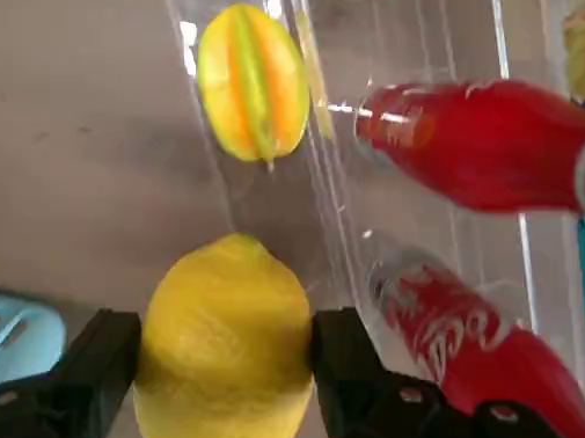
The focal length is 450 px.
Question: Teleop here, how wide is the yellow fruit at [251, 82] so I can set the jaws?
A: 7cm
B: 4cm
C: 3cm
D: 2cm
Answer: A

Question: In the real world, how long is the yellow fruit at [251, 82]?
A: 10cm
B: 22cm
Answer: A

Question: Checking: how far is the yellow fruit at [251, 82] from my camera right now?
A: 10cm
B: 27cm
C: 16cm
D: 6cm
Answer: B

